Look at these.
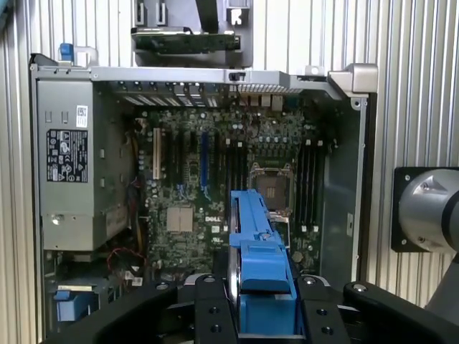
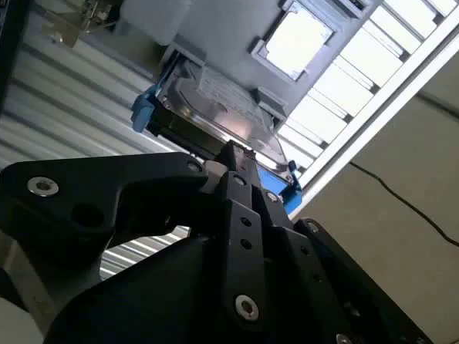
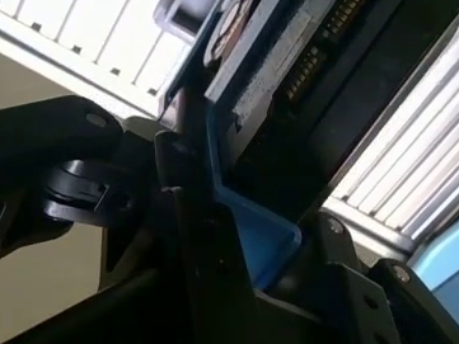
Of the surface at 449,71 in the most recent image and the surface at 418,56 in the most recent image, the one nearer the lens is the surface at 418,56 in the most recent image.
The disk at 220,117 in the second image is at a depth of 0.20 m.
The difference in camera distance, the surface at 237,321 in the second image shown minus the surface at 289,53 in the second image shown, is -0.22 m.
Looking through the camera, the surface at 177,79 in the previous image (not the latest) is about 0.21 m away.
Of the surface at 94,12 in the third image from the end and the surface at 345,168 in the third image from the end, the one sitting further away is the surface at 94,12 in the third image from the end.
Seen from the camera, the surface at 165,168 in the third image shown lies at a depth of 0.10 m.
